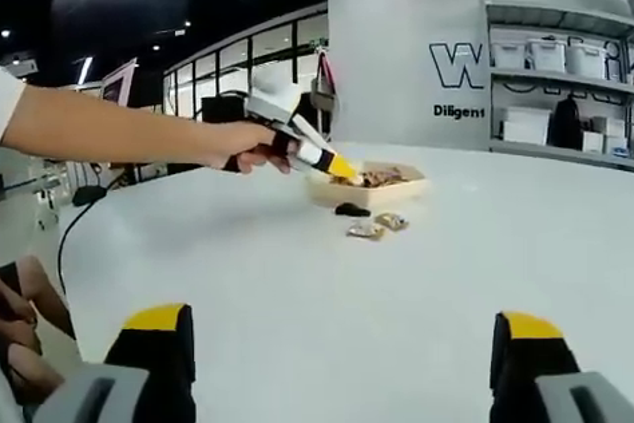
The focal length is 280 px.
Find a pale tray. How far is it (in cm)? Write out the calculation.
Pixel: (327, 194)
Endpoints: (306, 187), (427, 187)
Span in pixels = 427 - 306 = 121 px
Physical span ~ 19.0 cm
Distance = focal length * physical span / span in pixels = 280 * 19.0 / 121 = 44.0 cm
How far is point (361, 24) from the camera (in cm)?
259.7
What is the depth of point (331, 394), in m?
0.12
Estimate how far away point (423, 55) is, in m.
2.43
